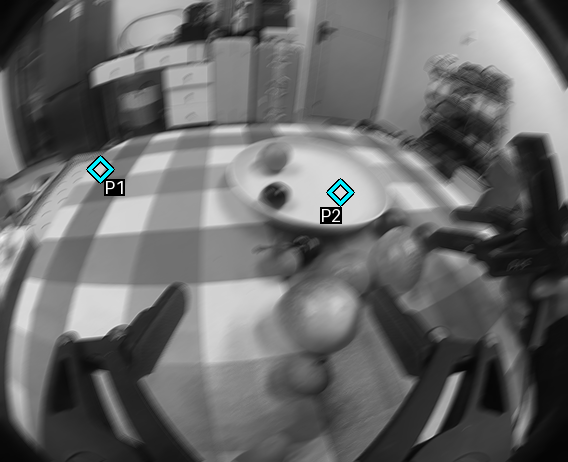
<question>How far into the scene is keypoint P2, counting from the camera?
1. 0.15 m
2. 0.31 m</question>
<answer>2</answer>
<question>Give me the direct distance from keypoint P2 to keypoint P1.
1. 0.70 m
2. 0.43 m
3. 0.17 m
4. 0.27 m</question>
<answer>2</answer>
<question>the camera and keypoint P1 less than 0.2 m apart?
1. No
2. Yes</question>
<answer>1</answer>
